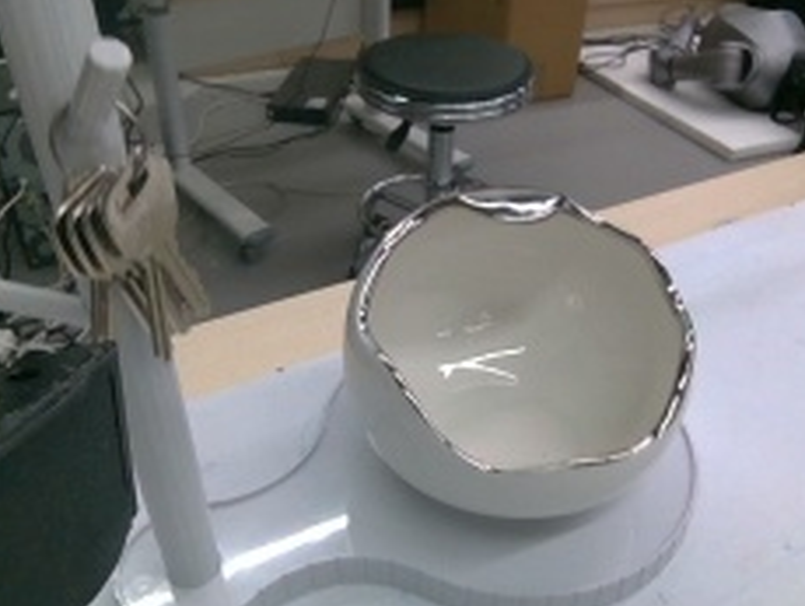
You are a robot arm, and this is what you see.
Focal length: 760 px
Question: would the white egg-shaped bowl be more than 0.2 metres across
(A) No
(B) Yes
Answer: (A) No

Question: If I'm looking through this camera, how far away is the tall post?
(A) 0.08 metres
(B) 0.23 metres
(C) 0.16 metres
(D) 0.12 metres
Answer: (B) 0.23 metres

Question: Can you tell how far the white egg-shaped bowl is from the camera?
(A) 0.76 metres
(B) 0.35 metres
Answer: (B) 0.35 metres

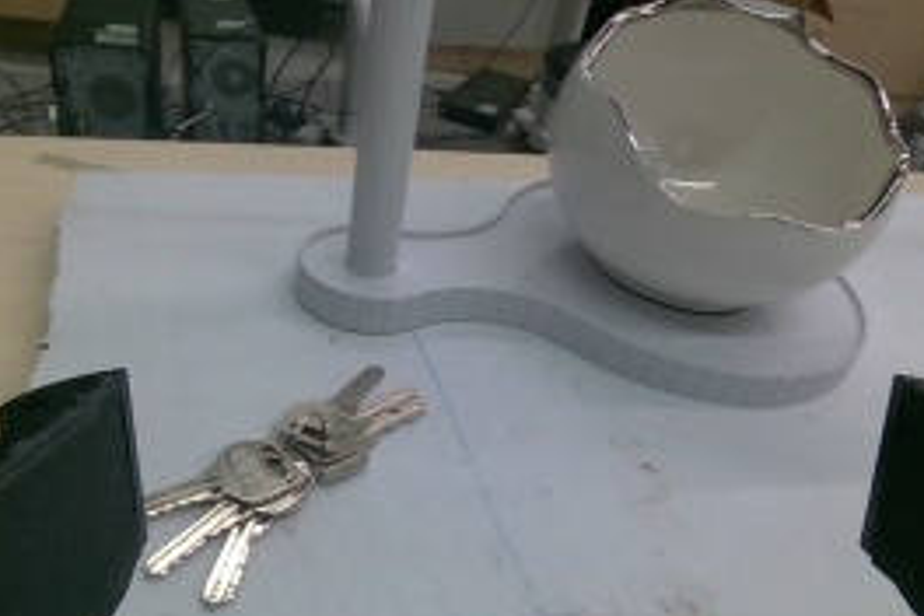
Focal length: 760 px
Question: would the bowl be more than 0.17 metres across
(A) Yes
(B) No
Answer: (B) No

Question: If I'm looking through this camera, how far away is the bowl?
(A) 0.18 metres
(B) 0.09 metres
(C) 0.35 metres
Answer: (C) 0.35 metres

